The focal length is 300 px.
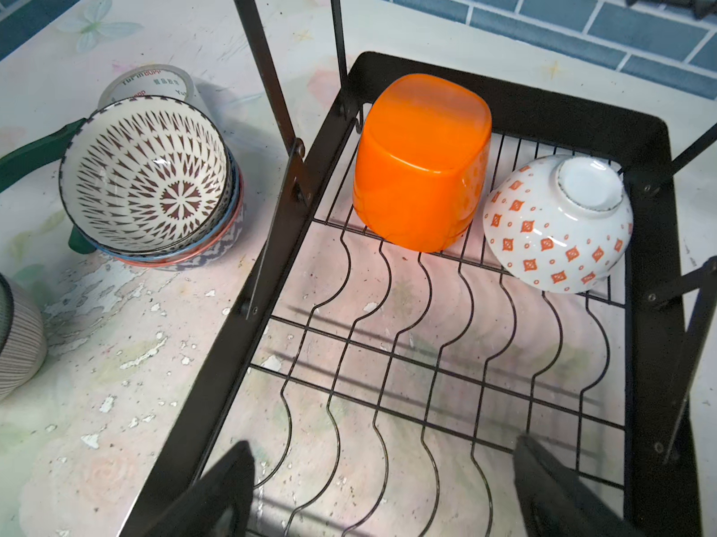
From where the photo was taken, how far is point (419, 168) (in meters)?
0.20

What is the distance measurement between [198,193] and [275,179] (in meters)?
0.08

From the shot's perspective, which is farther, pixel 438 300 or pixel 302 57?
pixel 302 57

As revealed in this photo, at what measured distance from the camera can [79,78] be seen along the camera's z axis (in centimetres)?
41.5

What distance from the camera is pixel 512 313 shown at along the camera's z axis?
0.843 feet

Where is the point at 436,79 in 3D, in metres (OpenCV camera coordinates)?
(0.060, -0.133, 0.230)

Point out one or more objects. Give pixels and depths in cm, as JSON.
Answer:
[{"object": "orange bowl", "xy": [421, 162], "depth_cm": 20.2}, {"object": "diamond-print bowl", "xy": [557, 227], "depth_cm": 21.2}]

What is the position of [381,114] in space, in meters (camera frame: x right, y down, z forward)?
(0.017, -0.102, 0.220)

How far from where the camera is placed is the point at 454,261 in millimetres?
279

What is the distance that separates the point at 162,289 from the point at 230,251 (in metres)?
0.07

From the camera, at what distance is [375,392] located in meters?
0.24

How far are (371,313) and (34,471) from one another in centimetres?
27.7

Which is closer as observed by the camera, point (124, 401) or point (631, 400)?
point (631, 400)

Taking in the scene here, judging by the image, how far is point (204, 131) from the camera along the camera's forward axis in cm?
25.2

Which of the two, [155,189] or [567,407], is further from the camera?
[155,189]

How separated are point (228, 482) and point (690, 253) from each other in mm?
410

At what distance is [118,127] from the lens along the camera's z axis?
252 mm

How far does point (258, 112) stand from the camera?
37.6 centimetres
